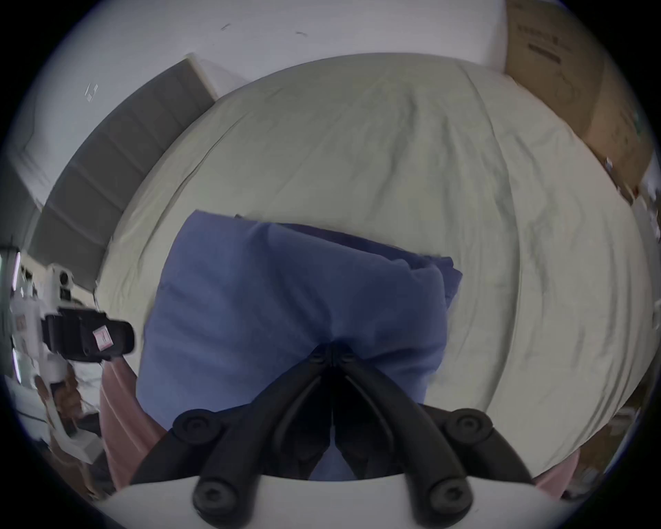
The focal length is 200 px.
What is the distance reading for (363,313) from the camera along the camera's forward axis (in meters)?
0.108

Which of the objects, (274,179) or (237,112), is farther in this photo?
(237,112)

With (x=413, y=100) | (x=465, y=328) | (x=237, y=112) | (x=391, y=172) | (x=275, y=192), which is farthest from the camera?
(x=237, y=112)

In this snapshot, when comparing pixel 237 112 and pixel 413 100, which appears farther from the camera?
pixel 237 112

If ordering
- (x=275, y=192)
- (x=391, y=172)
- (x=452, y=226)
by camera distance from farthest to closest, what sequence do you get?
(x=275, y=192)
(x=391, y=172)
(x=452, y=226)

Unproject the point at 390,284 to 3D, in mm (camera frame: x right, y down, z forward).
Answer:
(33, 11, 105)

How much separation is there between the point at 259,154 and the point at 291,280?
181 millimetres

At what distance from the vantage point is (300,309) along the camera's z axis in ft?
0.397

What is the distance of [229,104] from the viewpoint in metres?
0.395

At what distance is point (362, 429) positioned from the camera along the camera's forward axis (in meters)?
0.061

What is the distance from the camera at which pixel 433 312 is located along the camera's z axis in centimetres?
9.6

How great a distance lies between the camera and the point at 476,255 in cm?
10.8

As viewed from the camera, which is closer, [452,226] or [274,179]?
[452,226]

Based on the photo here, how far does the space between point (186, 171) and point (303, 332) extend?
34.9 centimetres

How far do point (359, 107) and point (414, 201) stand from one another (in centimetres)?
18.6

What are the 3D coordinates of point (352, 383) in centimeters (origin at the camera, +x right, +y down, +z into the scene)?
(0.9, 4.8, 7.0)

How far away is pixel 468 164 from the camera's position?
13.8 centimetres

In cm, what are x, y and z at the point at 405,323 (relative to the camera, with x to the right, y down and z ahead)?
(4.1, 3.2, 10.0)

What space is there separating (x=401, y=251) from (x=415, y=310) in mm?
40

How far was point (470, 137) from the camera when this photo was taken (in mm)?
151

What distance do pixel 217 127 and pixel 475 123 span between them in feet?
1.568

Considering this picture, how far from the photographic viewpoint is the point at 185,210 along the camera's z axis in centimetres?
20.8

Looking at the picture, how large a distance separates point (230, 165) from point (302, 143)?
0.343 ft
